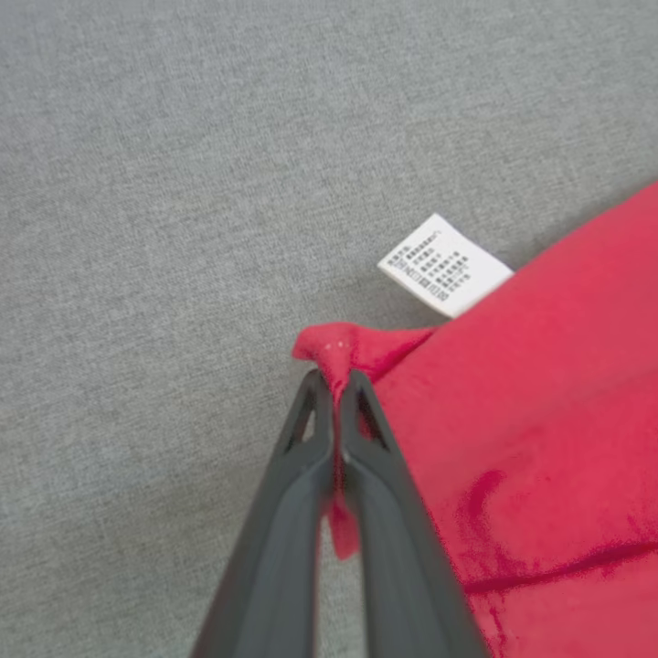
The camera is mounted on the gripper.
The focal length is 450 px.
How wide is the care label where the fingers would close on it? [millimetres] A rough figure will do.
28 mm or so.
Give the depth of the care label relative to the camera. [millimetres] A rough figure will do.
The depth is 131 mm.
